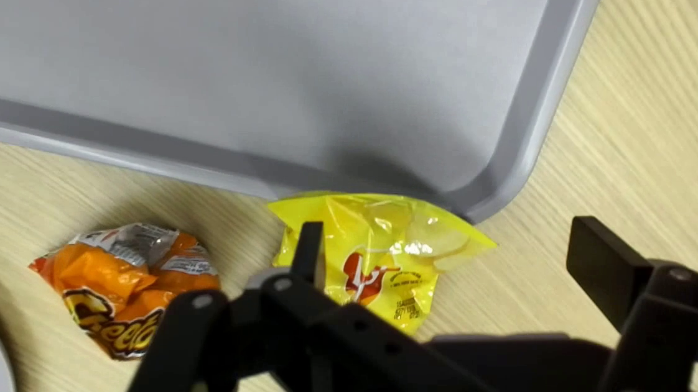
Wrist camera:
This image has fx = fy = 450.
| the point at (423, 349) observed depth | 0.082 m. |
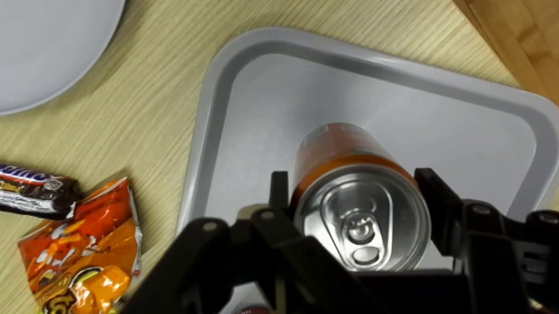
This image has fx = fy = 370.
| the point at (143, 129) observed depth | 0.305 m. |
